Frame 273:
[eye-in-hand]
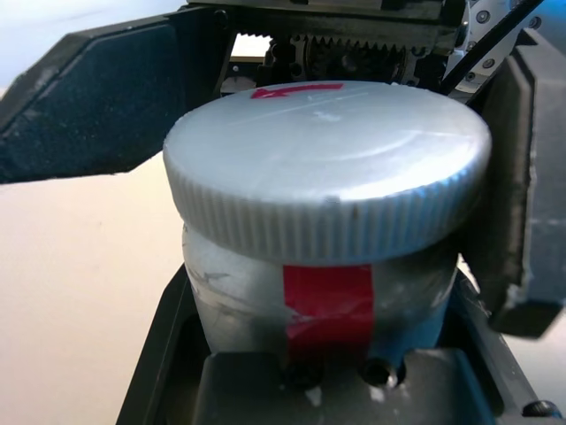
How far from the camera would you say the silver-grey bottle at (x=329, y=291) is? ~6.4 cm
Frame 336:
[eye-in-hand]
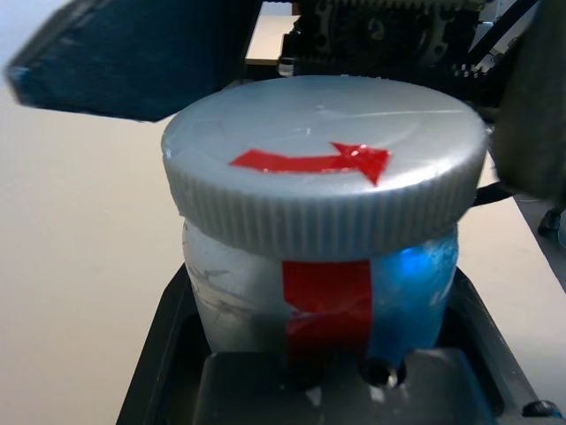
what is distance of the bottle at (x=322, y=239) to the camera ~5.8 cm
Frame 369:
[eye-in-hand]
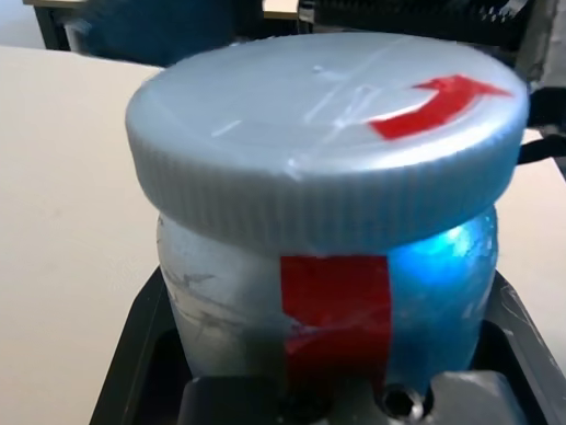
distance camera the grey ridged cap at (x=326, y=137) ~5.9 cm
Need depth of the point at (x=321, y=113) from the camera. ~6.5 cm
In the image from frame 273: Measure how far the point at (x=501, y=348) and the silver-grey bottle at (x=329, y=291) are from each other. ~4.5 cm
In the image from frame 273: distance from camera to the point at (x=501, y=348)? ~7.7 cm
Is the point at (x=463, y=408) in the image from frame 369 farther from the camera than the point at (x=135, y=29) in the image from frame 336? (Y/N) N
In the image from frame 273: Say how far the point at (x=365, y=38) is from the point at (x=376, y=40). ~0.4 cm
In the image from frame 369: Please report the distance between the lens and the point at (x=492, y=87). ~6.7 cm
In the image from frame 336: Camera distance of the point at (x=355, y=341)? ~6.8 cm
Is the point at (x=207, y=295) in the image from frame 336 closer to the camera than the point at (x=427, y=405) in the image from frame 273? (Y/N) N
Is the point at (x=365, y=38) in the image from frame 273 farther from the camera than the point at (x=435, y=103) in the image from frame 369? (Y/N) Y
